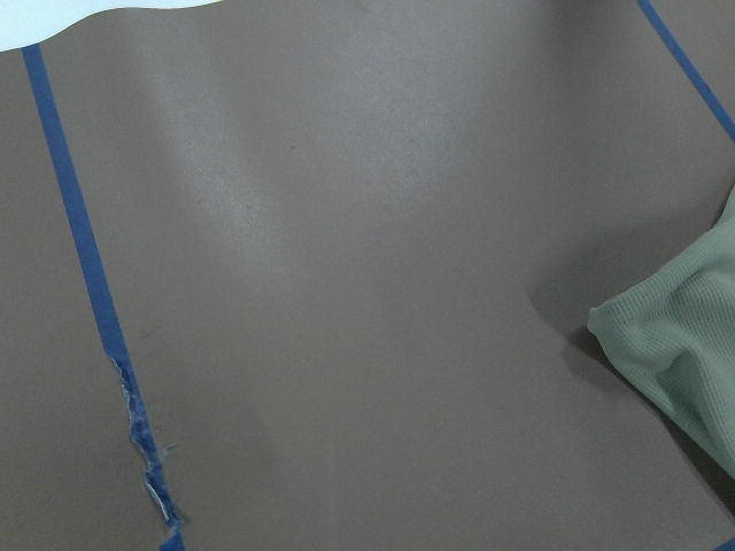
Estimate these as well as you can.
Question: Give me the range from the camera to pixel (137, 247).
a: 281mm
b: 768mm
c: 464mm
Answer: a

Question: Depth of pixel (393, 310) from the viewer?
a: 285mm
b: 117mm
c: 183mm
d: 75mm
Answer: a

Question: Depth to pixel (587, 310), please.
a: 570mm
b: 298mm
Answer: b

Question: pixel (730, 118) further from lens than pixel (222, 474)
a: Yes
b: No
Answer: a

